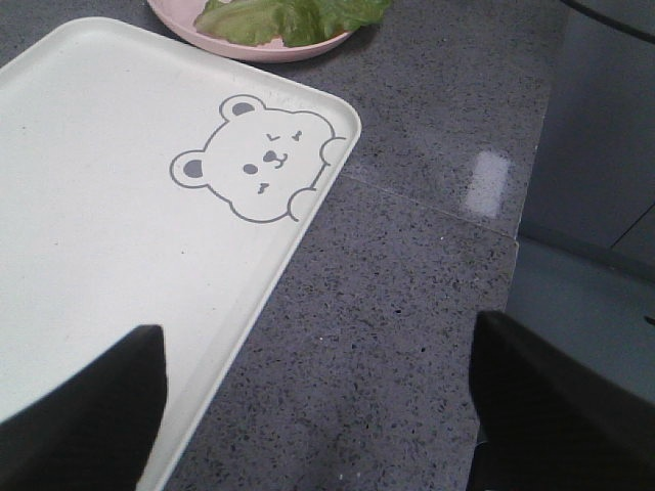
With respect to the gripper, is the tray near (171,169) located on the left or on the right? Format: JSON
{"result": "left"}

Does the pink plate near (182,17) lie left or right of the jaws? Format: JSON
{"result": "left"}

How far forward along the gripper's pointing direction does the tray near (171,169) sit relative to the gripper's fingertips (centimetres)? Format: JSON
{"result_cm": 24.3}

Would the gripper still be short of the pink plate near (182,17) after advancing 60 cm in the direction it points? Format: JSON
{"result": false}

